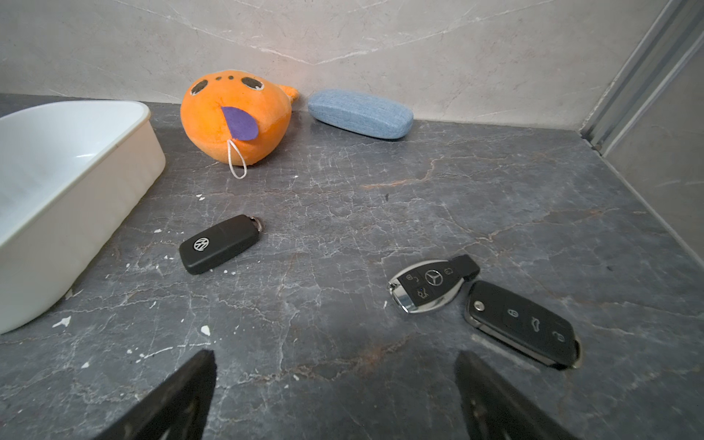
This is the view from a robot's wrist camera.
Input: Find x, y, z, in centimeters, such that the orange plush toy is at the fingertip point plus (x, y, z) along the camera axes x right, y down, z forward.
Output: (-10.2, -14.2, 14.1)
